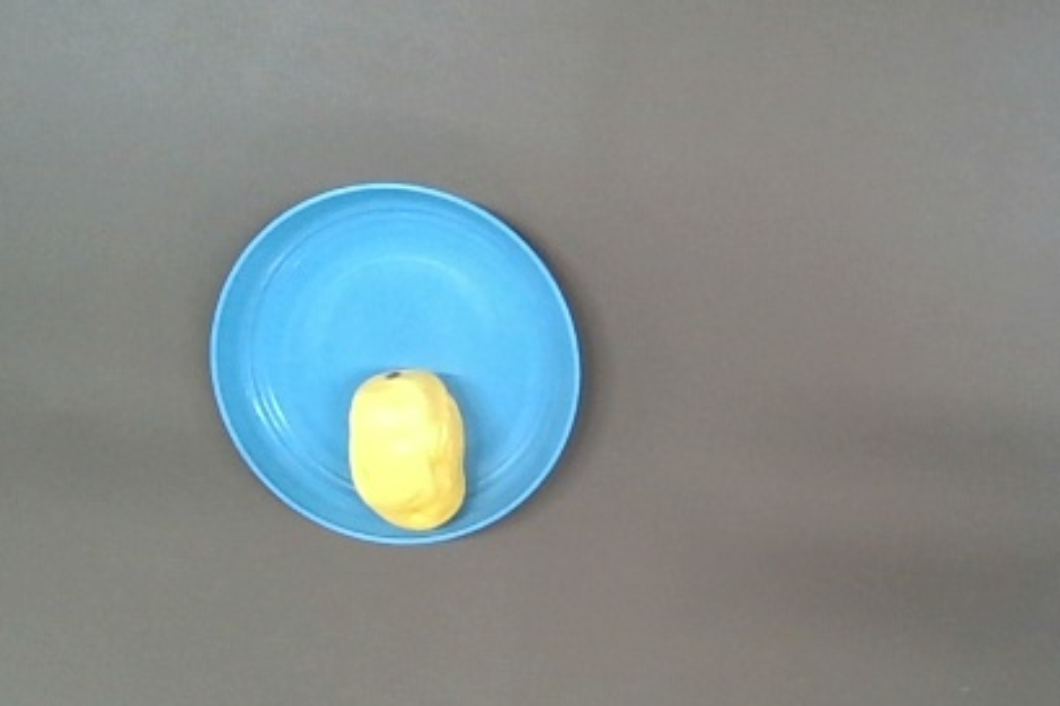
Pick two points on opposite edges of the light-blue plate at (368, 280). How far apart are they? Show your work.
Physical size ≈ 20.0 cm
Edges: (213, 363), (580, 363)
Size in the image = 580 − 213 = 367 px
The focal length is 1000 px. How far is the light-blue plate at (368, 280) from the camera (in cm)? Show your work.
Depth = focal length × physical size ÷ size in the image = 1000 × 20.0 ÷ 367 = 54.5 cm
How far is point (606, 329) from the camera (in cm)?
55.8
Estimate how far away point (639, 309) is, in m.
0.555
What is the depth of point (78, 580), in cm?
58.8
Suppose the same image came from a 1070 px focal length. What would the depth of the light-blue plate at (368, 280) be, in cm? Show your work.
Depth = focal length × physical size ÷ size in the image = 1070 × 20.0 ÷ 367 = 58.3 cm
